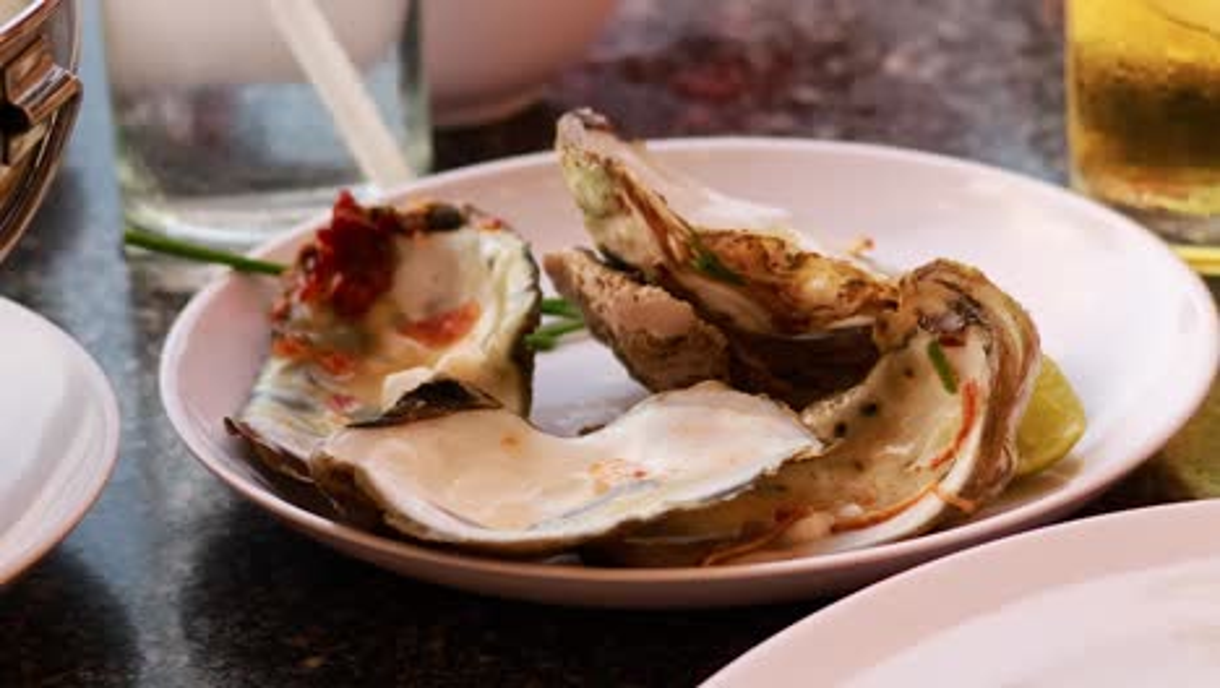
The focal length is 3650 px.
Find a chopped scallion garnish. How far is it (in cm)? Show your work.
Position in the image: (196, 251)
Endpoints: (123, 235), (282, 269)
Size in pixels = sqrt((282 - 123)^2 + (269 - 235)^2) = 163 px
True size: about 3.6 cm
Distance = focal length * true size / size in pixels = 3650 * 3.6 / 163 = 80.6 cm
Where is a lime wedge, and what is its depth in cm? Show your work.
Position in the image: (1049, 420)
Endpoints: (1033, 473), (1062, 371)
Size in pixels = sqrt((1062 - 1033)^2 + (473 - 371)^2) = 106 px
True size: about 2.1 cm
Distance = focal length * true size / size in pixels = 3650 * 2.1 / 106 = 72.3 cm
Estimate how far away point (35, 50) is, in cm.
66.8
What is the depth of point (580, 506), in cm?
66.4
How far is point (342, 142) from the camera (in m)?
0.906
